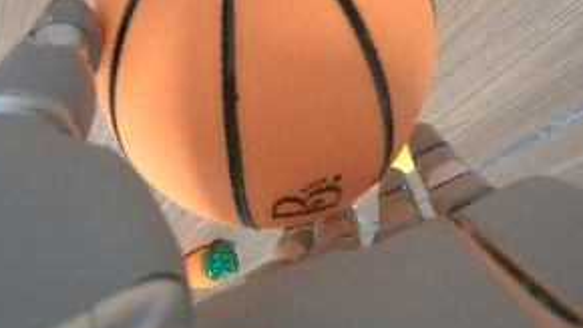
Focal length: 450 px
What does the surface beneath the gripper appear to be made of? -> The surface appears to be made of wood or a wood-look laminate.
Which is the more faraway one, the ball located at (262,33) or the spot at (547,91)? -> The spot at (547,91) lies farther out.
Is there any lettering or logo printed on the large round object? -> Yes, there is.
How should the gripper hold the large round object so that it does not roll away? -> Cradle it securely from opposite sides.
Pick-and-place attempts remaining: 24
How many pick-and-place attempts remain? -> 24 attempts
